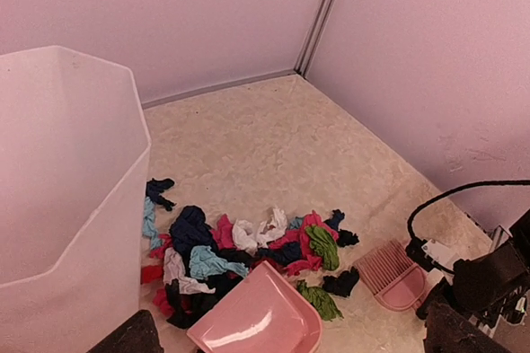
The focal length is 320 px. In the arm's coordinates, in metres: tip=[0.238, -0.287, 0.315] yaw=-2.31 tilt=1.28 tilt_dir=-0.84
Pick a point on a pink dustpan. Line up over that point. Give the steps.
Pink dustpan: pixel (260, 333)
Spot straight below the gripper: below the picture
Offset right in the picture: about 0.050 m
Offset up in the picture: about 0.091 m
Picture right, in the arm's axes = (cos(yaw), sin(yaw)) = (cos(-2.31), sin(-2.31)) = (-0.674, -0.739)
Picture up, in the arm's axes = (-sin(yaw), cos(yaw)) = (0.739, -0.674)
Move = offset right * picture right + offset up * picture up = 0.050 * (-0.674, -0.739) + 0.091 * (0.739, -0.674) = (0.034, -0.098) m
New position = tip + move = (0.238, -0.287) + (0.034, -0.098) = (0.272, -0.385) m
Length of the move = sqrt(0.034^2 + (-0.098)^2) = 0.104 m
Already lined up (within 0.02 m)? 0.104 >= 0.02, so no
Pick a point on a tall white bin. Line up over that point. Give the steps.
Tall white bin: pixel (75, 137)
Spot straight below the gripper: below the picture
Offset right in the picture: about -0.178 m
Offset up in the picture: about 0.173 m
Picture right, in the arm's axes = (cos(yaw), sin(yaw)) = (cos(-2.31), sin(-2.31)) = (-0.674, -0.739)
Picture up, in the arm's axes = (-sin(yaw), cos(yaw)) = (0.739, -0.674)
Move = offset right * picture right + offset up * picture up = -0.178 * (-0.674, -0.739) + 0.173 * (0.739, -0.674) = (0.248, 0.015) m
New position = tip + move = (0.238, -0.287) + (0.248, 0.015) = (0.486, -0.272) m
Length of the move = sqrt(0.248^2 + 0.015^2) = 0.248 m
Already lined up (within 0.02 m)? 0.248 >= 0.02, so no
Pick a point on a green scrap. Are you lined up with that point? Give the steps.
Green scrap: pixel (314, 295)
Spot straight below the gripper: below the picture
Offset right in the picture: about 0.125 m
Offset up in the picture: about 0.154 m
Picture right, in the arm's axes = (cos(yaw), sin(yaw)) = (cos(-2.31), sin(-2.31)) = (-0.674, -0.739)
Picture up, in the arm's axes = (-sin(yaw), cos(yaw)) = (0.739, -0.674)
Move = offset right * picture right + offset up * picture up = 0.125 * (-0.674, -0.739) + 0.154 * (0.739, -0.674) = (0.030, -0.196) m
New position = tip + move = (0.238, -0.287) + (0.030, -0.196) = (0.268, -0.483) m
Length of the move = sqrt(0.030^2 + (-0.196)^2) = 0.198 m
Lined up (within 0.02 m)? 0.198 >= 0.02, so no
